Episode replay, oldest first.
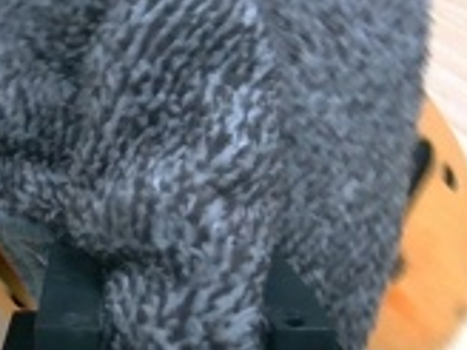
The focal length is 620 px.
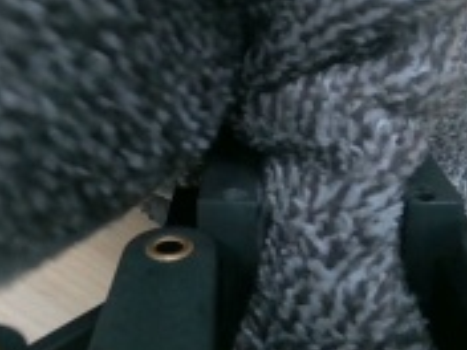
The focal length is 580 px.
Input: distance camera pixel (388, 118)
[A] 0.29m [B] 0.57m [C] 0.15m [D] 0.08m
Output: D
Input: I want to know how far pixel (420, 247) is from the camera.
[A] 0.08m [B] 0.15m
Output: A
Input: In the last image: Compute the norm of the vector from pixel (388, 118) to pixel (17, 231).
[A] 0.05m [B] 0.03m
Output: A
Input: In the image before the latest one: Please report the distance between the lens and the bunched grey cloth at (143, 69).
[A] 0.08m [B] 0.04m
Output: A
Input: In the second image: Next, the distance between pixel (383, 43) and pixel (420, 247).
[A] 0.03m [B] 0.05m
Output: A
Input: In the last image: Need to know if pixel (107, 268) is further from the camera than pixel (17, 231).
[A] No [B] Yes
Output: B
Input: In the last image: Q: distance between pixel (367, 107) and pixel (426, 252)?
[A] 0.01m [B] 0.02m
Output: B
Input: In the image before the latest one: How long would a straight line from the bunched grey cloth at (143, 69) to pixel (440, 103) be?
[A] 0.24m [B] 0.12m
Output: A
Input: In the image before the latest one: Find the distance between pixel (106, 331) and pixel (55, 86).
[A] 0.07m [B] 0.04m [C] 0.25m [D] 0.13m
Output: B
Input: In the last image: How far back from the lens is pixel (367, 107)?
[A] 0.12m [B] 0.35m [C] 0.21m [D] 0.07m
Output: D
